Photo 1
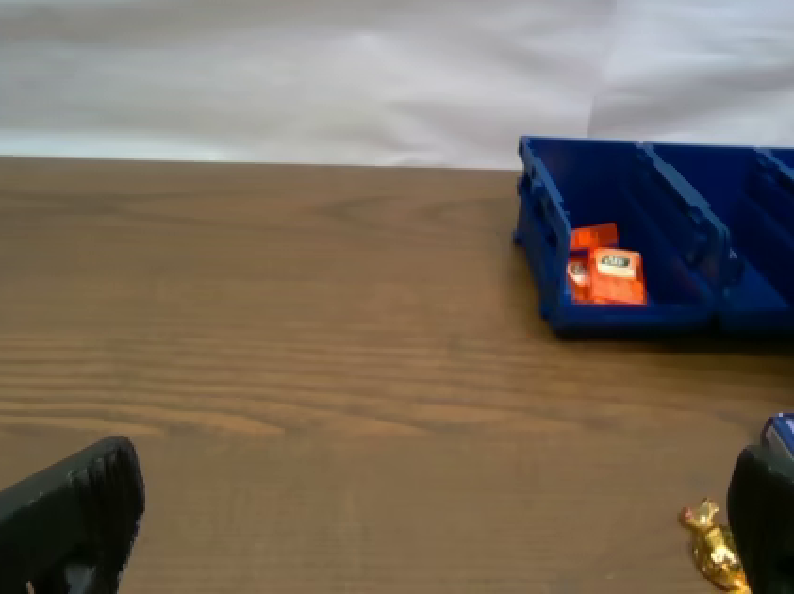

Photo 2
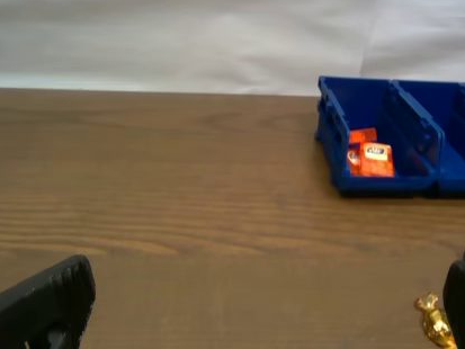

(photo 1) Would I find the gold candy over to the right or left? Right
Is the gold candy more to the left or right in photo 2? Right
